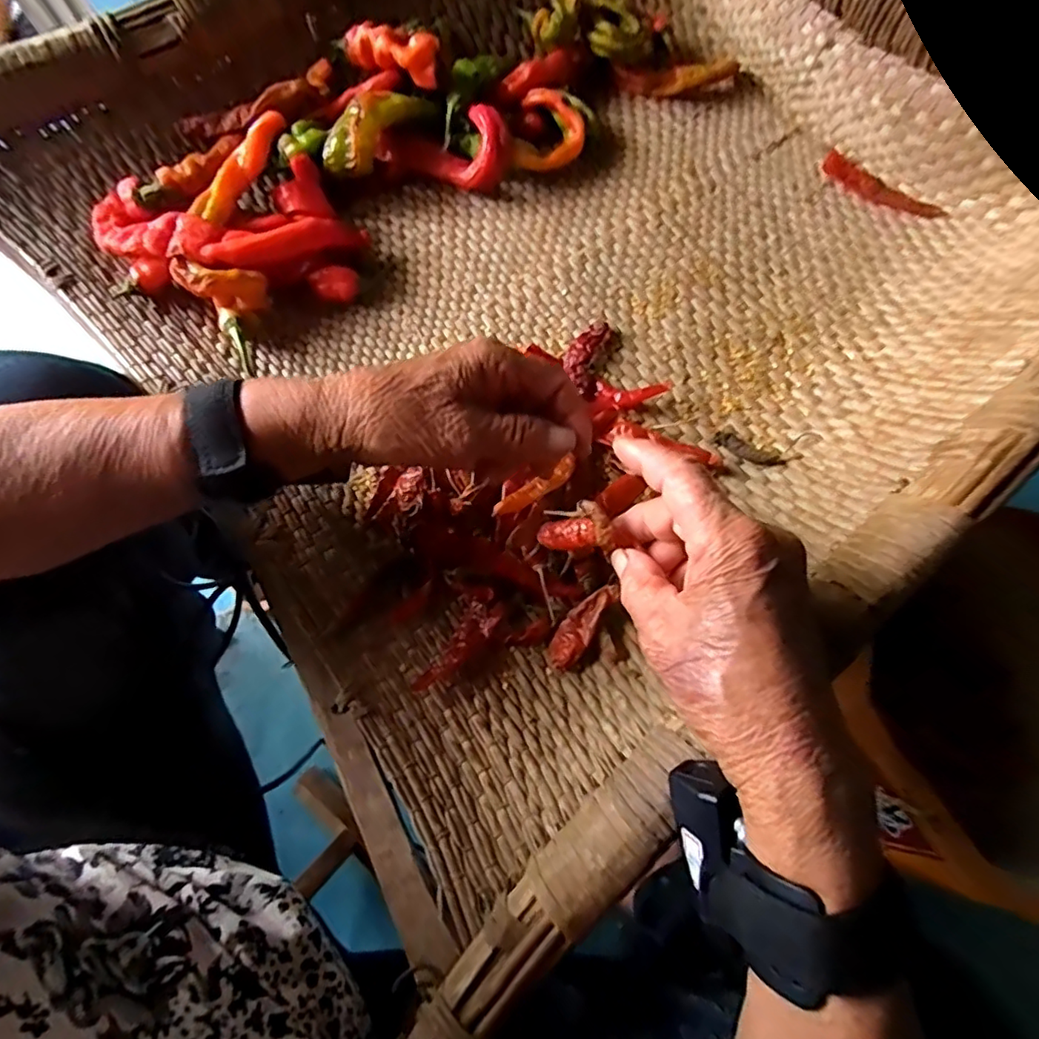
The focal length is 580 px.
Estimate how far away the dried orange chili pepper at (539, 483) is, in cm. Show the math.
Opposite edges: (493, 515), (576, 460)
Physical size ≈ 6.2 cm
Size in pixels = √((576 - 493)² + (515 - 460)²) = 100 px
Depth = focal length × physical size / size in pixels = 580 × 6.2 / 100 = 36.0 cm
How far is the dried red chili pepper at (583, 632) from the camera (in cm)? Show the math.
Opposite edges: (607, 584), (554, 670)
Physical size ≈ 5.9 cm
Size in pixels = √((607 - 554)² + (670 - 584)²) = 101 px
Depth = focal length × physical size / size in pixels = 580 × 5.9 / 101 = 33.9 cm
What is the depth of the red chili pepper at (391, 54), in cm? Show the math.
Opposite edges: (345, 33), (437, 64)
Physical size ≈ 7.2 cm
Size in pixels = √((437 - 345)² + (64 - 33)²) = 97 px
Depth = focal length × physical size / size in pixels = 580 × 7.2 / 97 = 43.1 cm
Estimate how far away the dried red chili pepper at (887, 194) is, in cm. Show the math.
Opposite edges: (827, 153), (942, 217)
Physical size ≈ 10.5 cm
Size in pixels = √((942 - 827)² + (217 - 153)²) = 132 px
Depth = focal length × physical size / size in pixels = 580 × 10.5 / 132 = 46.1 cm
